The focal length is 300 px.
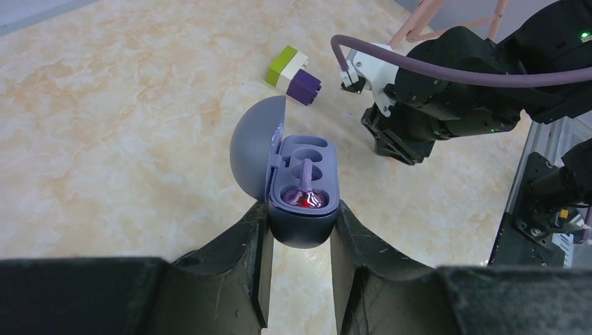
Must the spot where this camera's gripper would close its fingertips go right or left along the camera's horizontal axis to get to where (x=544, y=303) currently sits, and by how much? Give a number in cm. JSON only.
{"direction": "right", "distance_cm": 2.5}

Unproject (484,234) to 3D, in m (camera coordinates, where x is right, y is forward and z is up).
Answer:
(0.288, 0.470, -0.105)

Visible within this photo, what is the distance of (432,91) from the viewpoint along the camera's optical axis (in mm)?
241

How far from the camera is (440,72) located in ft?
0.698

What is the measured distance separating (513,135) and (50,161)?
765mm

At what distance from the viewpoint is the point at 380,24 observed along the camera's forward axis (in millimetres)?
642

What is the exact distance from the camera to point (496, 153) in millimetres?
565

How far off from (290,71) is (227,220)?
24.1 centimetres

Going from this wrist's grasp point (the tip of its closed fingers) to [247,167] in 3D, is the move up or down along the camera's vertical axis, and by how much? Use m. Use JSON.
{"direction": "up", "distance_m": 0.019}

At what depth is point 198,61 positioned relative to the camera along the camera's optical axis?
0.455 meters

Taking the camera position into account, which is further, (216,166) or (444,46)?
(216,166)

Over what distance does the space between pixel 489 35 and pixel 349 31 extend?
0.842 feet

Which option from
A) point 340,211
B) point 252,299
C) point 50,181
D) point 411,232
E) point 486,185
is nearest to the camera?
point 252,299

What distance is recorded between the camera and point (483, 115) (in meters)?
0.271

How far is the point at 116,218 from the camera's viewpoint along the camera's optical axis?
1.078 ft

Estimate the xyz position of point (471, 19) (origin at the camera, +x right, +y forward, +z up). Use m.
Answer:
(0.397, 0.693, 0.345)

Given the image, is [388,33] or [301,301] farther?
[388,33]

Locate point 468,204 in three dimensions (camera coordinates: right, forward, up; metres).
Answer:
(0.274, 0.488, -0.060)

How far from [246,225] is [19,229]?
329 mm

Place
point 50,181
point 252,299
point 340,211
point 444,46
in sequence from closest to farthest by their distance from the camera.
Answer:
1. point 252,299
2. point 340,211
3. point 444,46
4. point 50,181

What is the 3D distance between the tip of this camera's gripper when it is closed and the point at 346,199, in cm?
28.4

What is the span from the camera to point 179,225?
344 millimetres

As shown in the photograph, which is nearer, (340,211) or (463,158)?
(340,211)

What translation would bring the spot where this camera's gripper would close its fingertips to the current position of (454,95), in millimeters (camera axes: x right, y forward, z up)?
(126, 96, 78)

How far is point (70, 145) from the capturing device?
0.347 metres

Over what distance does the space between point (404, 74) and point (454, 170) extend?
1.022ft

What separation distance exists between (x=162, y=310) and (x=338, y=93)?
0.505 m
